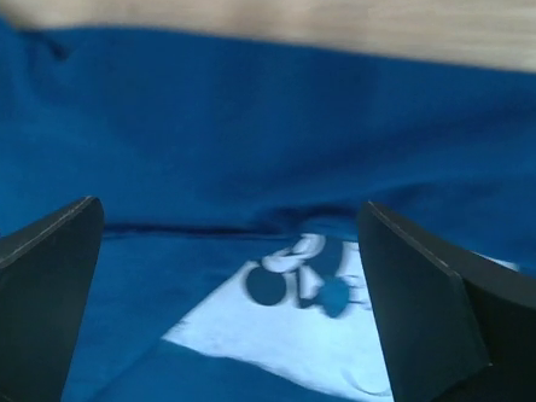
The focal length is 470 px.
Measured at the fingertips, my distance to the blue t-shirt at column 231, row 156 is 11.3 centimetres.
